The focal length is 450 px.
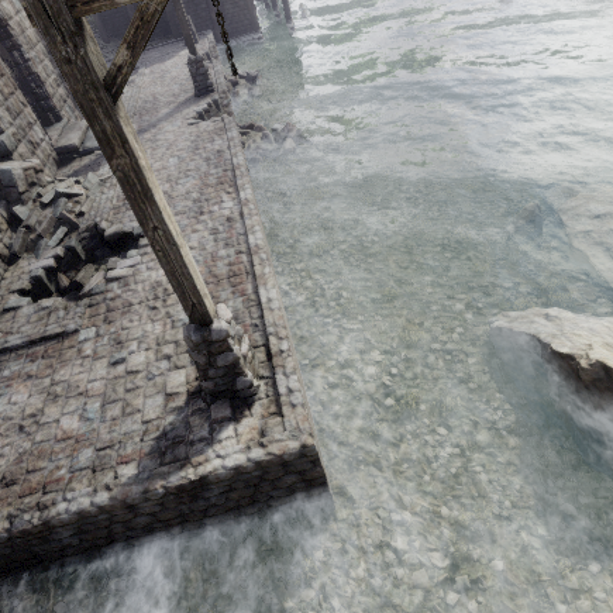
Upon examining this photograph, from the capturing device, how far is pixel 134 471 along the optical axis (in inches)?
225

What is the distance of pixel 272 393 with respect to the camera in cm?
624

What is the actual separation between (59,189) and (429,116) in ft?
42.2

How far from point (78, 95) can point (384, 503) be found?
20.4ft

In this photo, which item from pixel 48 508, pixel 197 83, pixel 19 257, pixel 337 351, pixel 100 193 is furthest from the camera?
pixel 197 83

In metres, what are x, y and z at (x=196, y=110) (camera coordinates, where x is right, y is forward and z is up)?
(-3.89, 16.09, 6.86)

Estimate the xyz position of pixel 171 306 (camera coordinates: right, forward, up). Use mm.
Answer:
(-2468, 8152, -18)

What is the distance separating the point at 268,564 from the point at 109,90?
5895 mm

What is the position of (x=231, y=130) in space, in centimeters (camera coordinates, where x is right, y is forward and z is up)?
(-227, 1382, 529)

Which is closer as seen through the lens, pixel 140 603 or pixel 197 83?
pixel 140 603

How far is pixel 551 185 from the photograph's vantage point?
12.2 m

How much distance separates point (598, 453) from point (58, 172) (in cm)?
1587

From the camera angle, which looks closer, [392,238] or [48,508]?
[48,508]

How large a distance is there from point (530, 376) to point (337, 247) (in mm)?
5552

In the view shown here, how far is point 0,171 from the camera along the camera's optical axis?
35.6ft

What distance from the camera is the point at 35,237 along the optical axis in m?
10.9

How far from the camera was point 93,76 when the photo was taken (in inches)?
148

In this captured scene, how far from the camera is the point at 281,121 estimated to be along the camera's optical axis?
1878cm

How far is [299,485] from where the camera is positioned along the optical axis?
19.5 ft

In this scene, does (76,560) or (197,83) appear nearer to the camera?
(76,560)

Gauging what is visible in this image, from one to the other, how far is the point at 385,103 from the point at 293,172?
6385 mm

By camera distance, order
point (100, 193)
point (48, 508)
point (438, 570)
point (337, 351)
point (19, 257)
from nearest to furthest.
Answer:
point (48, 508)
point (438, 570)
point (337, 351)
point (19, 257)
point (100, 193)

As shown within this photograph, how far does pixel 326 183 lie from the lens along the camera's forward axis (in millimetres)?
14258
